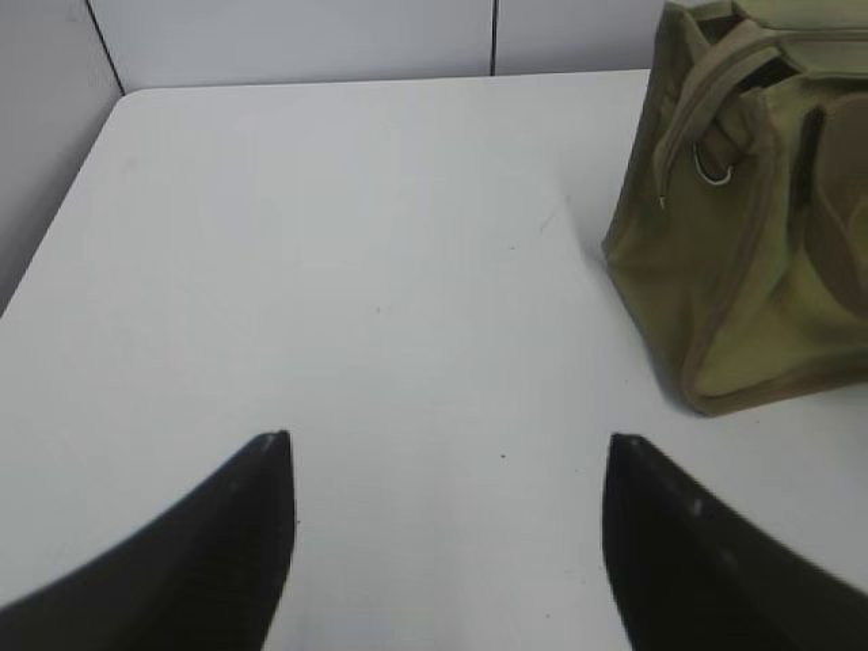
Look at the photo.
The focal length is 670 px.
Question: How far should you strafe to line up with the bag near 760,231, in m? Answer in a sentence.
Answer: Measured sideways from the fingers, the position of the bag near 760,231 is 0.156 metres right.

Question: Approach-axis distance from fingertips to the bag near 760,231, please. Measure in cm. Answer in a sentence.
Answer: Only counting the approach direction, the bag near 760,231 is forward of the fingertip plane by 22.0 centimetres.

